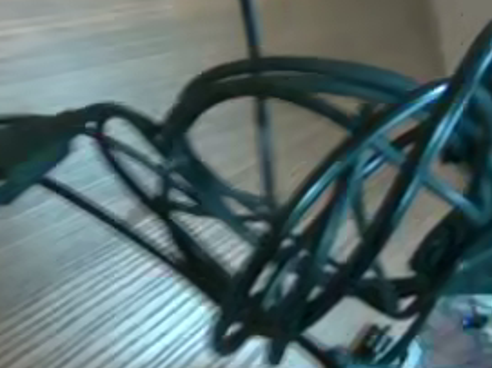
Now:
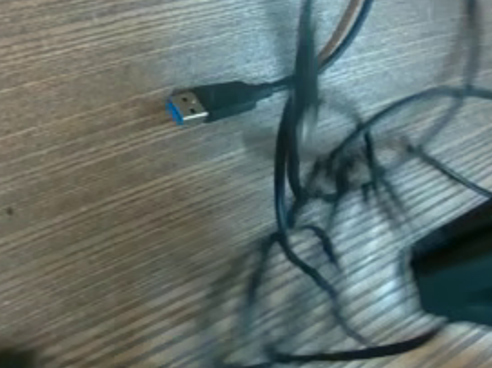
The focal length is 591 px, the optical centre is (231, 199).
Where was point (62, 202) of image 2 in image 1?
out of view
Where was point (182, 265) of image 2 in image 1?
out of view
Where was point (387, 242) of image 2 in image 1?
[118, 301]
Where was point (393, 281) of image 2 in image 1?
[129, 335]
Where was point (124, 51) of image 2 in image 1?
out of view
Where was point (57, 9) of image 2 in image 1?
out of view
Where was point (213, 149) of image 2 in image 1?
out of view
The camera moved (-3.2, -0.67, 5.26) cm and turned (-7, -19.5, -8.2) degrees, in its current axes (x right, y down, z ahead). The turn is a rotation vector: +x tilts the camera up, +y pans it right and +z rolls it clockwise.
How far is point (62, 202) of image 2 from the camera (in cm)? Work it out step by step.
In image 1: out of view, so can't triangulate
Depth by eye ≈ 21.7 cm
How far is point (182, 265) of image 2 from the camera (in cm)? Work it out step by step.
In image 1: out of view, so can't triangulate
Depth by eye ≈ 24.6 cm
